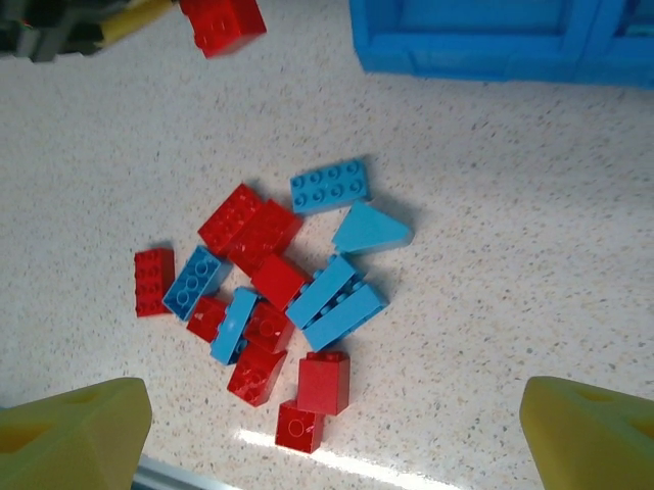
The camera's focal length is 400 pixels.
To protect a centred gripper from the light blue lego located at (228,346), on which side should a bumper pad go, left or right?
Left
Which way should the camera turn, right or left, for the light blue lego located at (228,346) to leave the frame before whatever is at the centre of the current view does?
Right
